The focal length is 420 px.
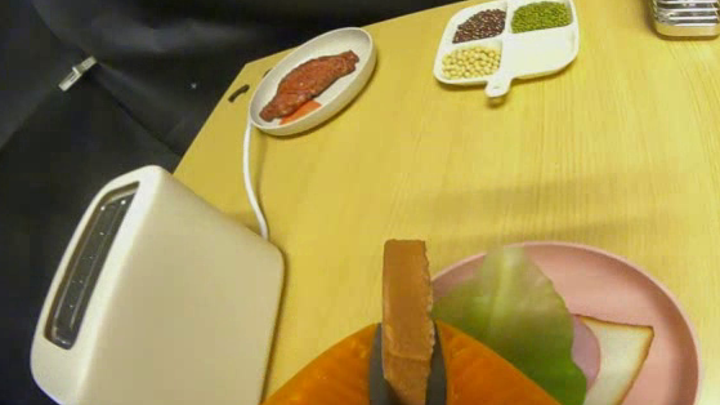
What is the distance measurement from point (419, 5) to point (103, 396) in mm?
687

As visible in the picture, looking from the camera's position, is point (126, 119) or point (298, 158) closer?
point (298, 158)

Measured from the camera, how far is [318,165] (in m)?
0.466

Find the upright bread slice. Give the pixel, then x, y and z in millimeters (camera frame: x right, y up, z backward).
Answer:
(407,310), at (14, -40, -131)

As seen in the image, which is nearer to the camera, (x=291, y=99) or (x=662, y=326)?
(x=662, y=326)

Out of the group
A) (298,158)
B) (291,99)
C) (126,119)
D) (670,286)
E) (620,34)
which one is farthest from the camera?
(126,119)

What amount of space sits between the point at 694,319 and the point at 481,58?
1.173 feet

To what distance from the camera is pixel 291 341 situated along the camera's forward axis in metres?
0.329

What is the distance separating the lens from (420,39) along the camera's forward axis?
540 mm

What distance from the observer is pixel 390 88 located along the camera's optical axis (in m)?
0.497

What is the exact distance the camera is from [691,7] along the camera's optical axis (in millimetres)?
270

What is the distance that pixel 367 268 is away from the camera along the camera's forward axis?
339 mm

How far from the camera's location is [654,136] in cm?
27.0

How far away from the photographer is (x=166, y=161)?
103.0 cm

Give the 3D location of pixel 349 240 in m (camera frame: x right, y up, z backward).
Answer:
(-0.009, -0.038, -0.369)

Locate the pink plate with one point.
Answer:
(671, 356)

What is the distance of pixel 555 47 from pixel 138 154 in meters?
0.970

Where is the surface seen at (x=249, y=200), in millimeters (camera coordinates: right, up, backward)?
(-132, 1, -492)

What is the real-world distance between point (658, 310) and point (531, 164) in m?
0.174
